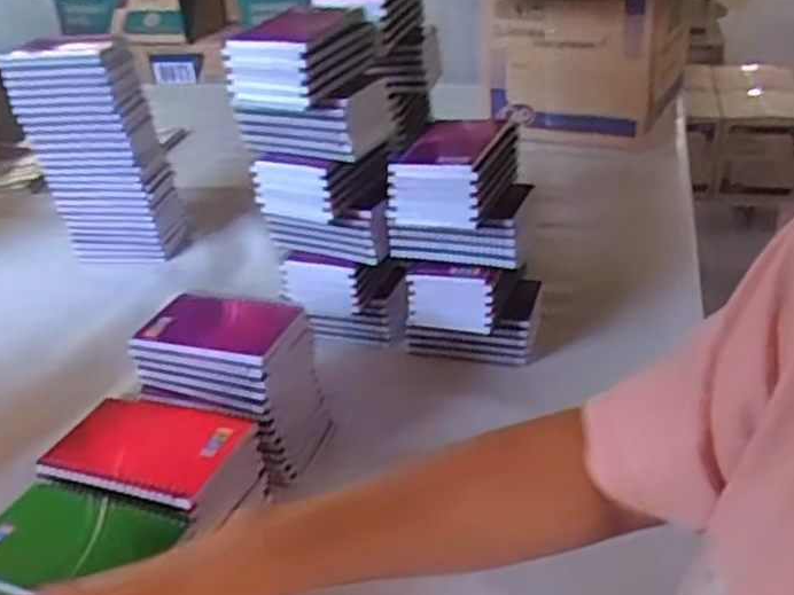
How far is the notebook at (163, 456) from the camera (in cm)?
56.8
